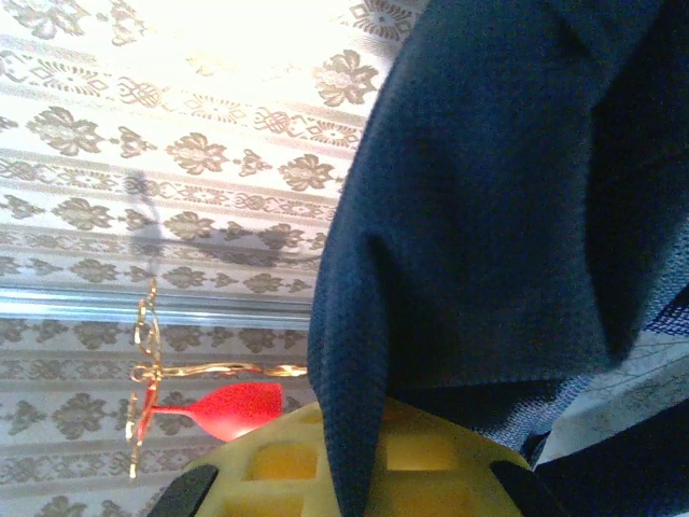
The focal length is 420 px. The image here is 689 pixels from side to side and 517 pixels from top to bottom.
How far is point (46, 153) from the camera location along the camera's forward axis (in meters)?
0.47

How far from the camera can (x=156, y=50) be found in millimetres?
393

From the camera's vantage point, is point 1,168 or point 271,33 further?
point 1,168

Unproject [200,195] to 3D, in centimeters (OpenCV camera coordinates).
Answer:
(-19.7, -8.4, 56.3)

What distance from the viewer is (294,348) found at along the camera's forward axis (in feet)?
2.69

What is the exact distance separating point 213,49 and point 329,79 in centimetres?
11.7

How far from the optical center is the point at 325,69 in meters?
0.43

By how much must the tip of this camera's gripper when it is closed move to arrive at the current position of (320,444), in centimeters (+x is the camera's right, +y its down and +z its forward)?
(-0.6, -0.4, -2.3)

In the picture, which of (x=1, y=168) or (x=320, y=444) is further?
(x=1, y=168)

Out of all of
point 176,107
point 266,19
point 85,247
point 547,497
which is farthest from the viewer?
point 85,247

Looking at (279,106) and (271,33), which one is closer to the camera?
(271,33)

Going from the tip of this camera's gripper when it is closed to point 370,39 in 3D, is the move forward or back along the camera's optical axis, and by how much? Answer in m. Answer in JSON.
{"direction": "forward", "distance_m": 0.313}

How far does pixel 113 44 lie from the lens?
38.4 centimetres

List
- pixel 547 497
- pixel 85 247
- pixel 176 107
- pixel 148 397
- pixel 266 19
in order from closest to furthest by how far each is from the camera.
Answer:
pixel 547 497 → pixel 266 19 → pixel 176 107 → pixel 148 397 → pixel 85 247

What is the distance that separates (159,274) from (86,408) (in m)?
0.23

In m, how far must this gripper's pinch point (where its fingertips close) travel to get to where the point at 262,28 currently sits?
0.39

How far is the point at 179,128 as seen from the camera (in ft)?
1.54

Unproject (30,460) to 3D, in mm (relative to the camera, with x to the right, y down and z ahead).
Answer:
(-449, 286, 589)

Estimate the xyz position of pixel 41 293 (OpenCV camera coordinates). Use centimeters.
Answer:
(-50.1, 5.8, 68.0)

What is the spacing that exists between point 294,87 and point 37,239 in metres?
0.44

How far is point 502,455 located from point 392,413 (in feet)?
0.07

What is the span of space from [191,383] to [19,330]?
0.28m

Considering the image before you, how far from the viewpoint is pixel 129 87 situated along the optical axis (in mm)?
422

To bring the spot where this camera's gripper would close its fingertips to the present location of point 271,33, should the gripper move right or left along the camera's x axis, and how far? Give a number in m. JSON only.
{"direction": "left", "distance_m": 0.073}

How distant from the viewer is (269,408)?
552mm

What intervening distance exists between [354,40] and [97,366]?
63.4 cm

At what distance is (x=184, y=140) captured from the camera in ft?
1.59
